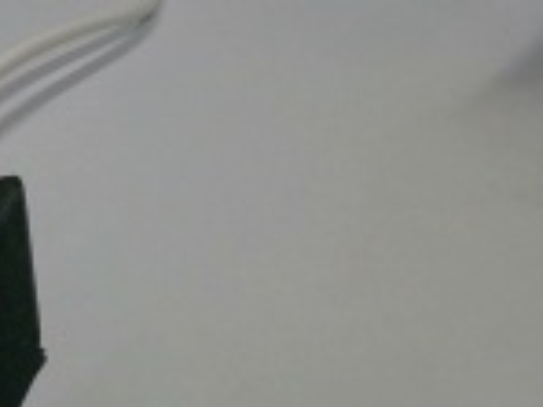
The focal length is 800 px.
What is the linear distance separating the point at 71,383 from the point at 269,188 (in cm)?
11.0

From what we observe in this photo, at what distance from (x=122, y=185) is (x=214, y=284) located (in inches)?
2.33

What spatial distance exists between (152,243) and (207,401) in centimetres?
6.7

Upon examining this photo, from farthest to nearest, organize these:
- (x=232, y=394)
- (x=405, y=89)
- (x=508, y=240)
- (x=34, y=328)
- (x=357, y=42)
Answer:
1. (x=357, y=42)
2. (x=405, y=89)
3. (x=508, y=240)
4. (x=232, y=394)
5. (x=34, y=328)

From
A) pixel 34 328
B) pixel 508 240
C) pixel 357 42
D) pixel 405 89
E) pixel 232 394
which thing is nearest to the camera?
pixel 34 328

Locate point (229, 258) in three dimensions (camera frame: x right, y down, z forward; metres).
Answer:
(-0.014, 0.018, 0.256)

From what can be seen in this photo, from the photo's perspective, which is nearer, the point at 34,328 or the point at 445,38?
the point at 34,328

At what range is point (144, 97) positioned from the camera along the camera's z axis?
0.333 meters

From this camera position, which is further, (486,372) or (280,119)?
(280,119)

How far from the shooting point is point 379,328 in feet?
0.779

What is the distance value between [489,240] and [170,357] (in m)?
0.122

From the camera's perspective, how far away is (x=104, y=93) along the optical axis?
1.087 feet

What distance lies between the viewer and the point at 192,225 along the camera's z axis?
26.8cm

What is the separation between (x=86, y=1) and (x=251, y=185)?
16.5cm

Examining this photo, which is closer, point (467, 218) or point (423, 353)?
point (423, 353)

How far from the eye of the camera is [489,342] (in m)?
0.236

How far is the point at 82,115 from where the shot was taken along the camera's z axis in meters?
0.316

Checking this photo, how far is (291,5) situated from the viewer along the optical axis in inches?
16.55

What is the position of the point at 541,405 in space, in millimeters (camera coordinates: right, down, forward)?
(75, 56, 219)

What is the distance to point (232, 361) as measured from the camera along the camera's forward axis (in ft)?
0.724

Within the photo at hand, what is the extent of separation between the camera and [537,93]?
370 mm

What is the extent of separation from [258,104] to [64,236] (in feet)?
0.372

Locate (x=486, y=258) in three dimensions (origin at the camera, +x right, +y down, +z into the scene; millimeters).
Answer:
(72, 19, 269)
